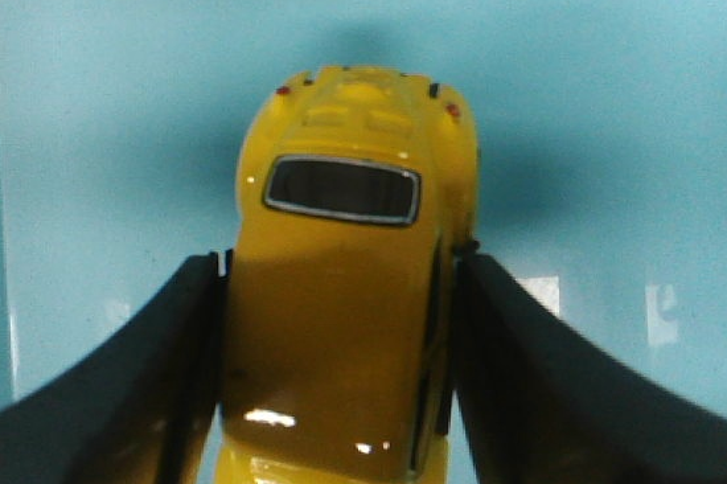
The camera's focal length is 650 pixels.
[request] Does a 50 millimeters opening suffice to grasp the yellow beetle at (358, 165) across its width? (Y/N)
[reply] Y.
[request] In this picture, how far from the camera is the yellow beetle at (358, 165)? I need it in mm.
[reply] Roughly 107 millimeters.
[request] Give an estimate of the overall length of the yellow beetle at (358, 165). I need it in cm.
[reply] Roughly 6.9 centimeters.
